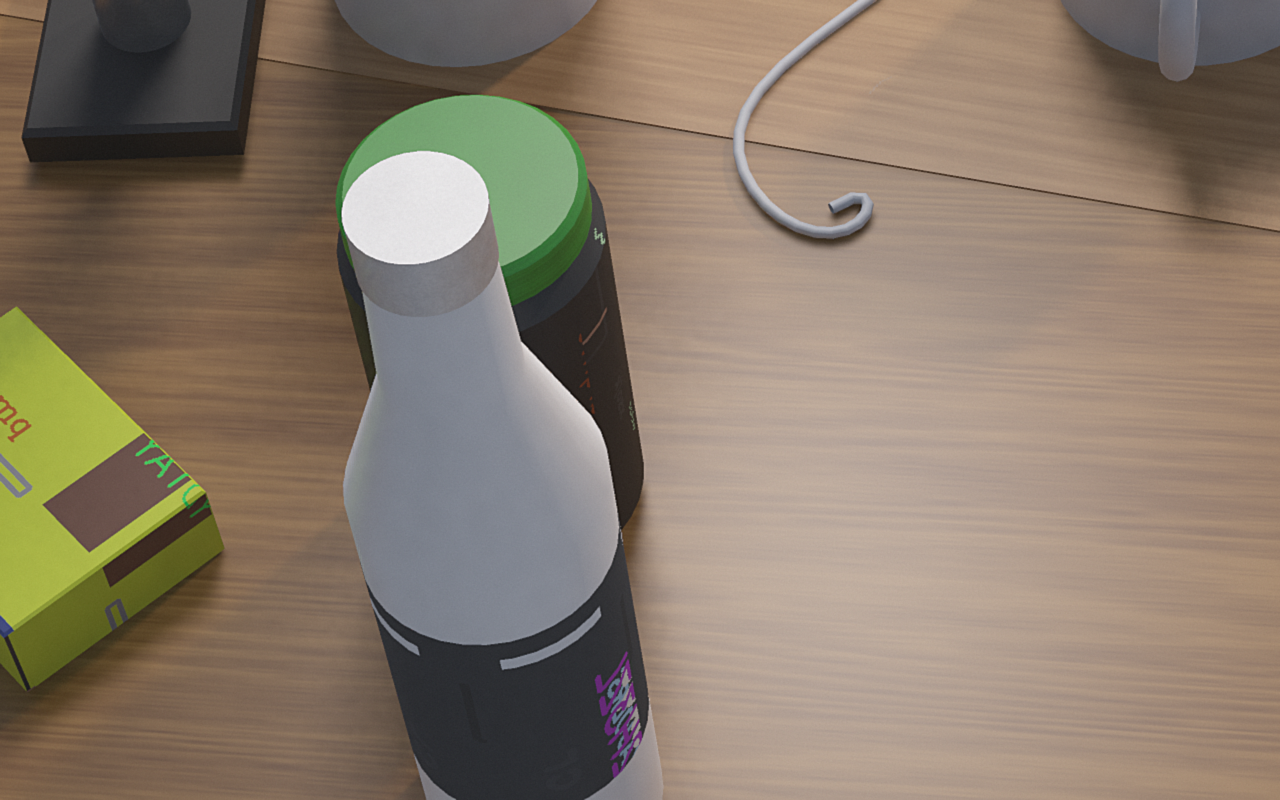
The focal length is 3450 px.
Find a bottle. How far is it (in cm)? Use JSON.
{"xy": [486, 516], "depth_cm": 74.5}
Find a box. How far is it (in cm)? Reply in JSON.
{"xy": [81, 510], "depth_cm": 91.6}
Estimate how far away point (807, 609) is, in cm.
90.8
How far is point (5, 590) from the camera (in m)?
0.90
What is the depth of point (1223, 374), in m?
0.94
